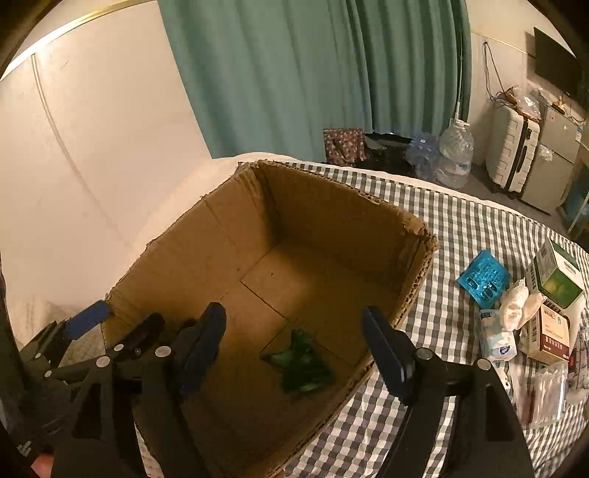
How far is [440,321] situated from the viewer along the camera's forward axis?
233mm

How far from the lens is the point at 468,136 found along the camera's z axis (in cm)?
93.8

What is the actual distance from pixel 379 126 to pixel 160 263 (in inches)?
79.33

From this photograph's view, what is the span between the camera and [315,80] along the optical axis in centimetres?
98.0

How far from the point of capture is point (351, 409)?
0.20m

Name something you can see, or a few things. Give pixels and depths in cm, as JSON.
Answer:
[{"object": "cardboard box", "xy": [331, 228], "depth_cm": 24.4}, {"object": "checked cloth", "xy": [460, 228], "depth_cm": 30.1}]

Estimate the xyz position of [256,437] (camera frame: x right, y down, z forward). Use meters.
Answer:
(-0.043, 0.216, 0.185)

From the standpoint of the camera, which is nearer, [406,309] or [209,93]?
[406,309]

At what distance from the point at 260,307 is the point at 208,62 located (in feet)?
2.32

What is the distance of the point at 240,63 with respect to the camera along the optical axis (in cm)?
56.4

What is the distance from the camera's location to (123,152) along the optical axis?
0.35 meters

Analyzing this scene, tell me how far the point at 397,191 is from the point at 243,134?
0.59 m

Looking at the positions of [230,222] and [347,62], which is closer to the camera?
[230,222]

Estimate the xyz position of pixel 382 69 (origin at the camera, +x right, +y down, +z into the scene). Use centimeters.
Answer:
(69.0, -139.5, 127.3)

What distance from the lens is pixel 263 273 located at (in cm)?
32.8

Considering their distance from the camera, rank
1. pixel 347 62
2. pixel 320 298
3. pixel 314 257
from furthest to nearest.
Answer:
pixel 347 62 → pixel 314 257 → pixel 320 298

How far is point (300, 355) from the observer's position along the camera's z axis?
9.57 inches

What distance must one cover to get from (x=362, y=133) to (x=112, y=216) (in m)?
1.60
